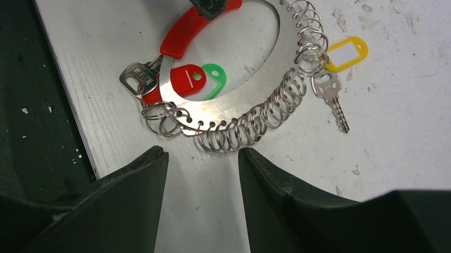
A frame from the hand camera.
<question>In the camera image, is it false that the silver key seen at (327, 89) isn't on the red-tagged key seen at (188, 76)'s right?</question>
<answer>yes</answer>
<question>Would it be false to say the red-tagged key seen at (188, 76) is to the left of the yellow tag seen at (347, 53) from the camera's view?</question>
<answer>no</answer>
